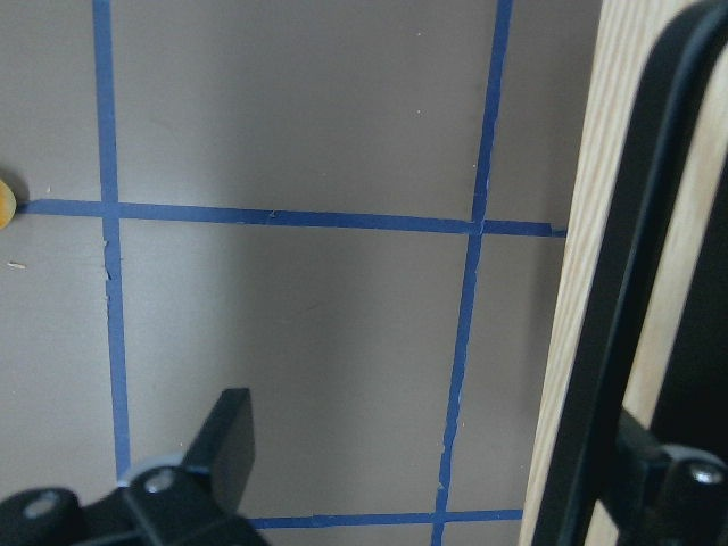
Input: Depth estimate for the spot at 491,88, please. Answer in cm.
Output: 34 cm from the camera.
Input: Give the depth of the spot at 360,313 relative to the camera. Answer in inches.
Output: Roughly 15 in from the viewpoint.
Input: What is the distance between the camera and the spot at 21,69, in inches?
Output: Looks like 12 in.
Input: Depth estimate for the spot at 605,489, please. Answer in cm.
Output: It's about 12 cm away.
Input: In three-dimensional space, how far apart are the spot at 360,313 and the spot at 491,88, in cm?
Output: About 17 cm.
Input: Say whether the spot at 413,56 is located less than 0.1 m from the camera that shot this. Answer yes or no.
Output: No
